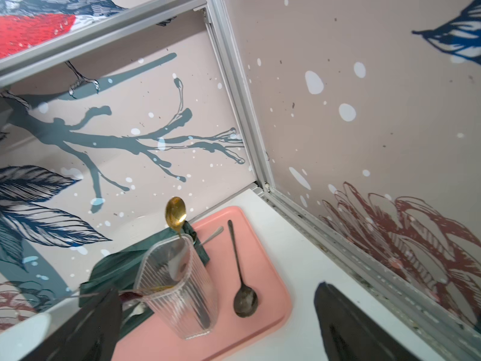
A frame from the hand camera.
How far away along the pointing direction is the pink tray @ (220,286) from the gripper fingertips in m? Answer: 0.171 m
How far to the side of the end effector does the pink tray @ (220,286) lie in m? Answer: 0.003 m to the right
